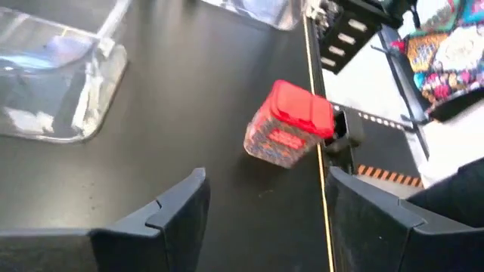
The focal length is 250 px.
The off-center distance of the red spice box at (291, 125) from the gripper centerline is 0.032m to the right.
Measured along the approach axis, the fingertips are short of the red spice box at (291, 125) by 0.116m.
